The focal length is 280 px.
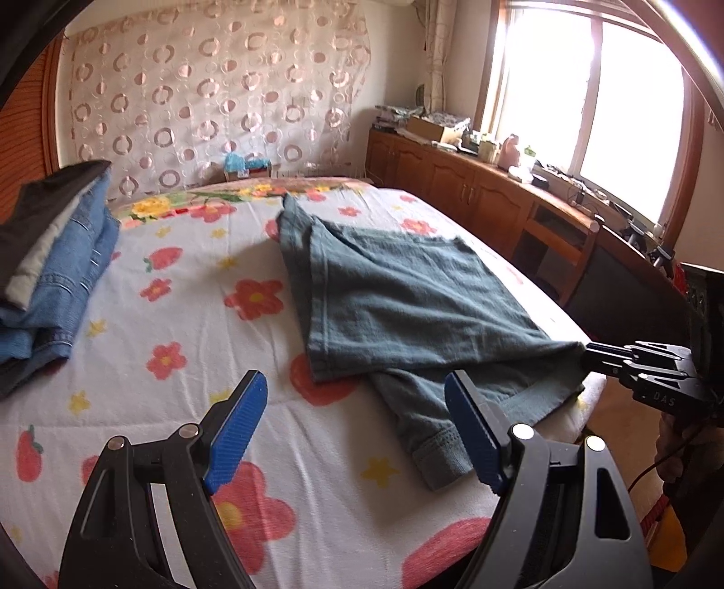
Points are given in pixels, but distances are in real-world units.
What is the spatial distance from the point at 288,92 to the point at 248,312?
6.369ft

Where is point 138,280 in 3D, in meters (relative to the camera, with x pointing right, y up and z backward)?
(-0.229, 0.028, -0.232)

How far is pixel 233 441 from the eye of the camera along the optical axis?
77 mm

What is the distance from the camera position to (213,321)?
21.1cm

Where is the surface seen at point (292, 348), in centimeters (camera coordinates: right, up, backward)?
(-4.6, -3.1, -20.4)

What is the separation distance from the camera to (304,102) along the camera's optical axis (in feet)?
5.083

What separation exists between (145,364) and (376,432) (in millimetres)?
176

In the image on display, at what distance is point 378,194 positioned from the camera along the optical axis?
0.469 metres

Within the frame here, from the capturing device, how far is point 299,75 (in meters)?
1.393

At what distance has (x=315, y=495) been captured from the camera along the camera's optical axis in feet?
0.417

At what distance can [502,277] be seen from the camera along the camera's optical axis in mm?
319

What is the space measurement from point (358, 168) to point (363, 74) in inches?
31.46

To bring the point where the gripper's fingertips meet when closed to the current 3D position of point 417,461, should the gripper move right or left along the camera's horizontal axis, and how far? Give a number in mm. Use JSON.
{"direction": "right", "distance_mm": 37}

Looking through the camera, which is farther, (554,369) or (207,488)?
(554,369)

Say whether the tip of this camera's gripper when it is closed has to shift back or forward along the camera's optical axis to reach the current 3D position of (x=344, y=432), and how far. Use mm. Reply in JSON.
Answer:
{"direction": "forward", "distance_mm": 30}

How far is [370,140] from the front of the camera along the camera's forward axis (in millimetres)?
1936

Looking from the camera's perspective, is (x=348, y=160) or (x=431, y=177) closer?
(x=431, y=177)

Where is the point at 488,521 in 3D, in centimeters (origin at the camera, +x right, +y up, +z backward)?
(7.9, -12.7, -11.6)

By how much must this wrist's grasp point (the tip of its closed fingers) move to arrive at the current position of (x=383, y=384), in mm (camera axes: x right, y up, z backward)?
(19, -16, -49)

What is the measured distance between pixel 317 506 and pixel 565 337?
298 mm

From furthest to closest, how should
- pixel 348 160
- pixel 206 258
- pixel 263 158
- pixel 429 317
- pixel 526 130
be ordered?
pixel 348 160, pixel 263 158, pixel 526 130, pixel 206 258, pixel 429 317

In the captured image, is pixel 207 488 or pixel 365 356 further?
pixel 365 356

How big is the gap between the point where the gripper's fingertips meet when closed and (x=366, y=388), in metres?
0.061

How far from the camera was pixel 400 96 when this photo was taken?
1780mm

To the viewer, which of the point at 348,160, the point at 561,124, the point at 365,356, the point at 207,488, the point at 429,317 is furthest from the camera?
the point at 348,160

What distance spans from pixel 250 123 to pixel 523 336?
6.574ft

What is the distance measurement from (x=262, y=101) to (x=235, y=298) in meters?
1.891
